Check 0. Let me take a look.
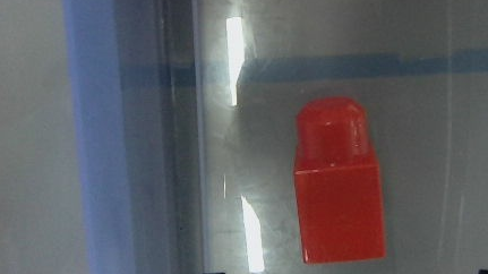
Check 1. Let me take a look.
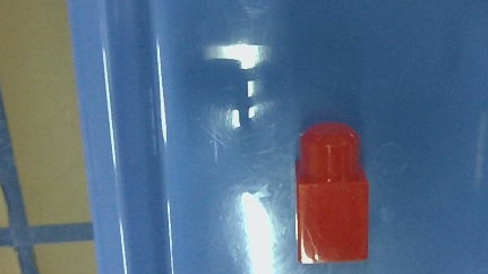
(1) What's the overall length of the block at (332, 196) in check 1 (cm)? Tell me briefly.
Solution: Estimated 6.2 cm.
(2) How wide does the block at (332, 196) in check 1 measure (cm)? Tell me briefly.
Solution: 3.1 cm
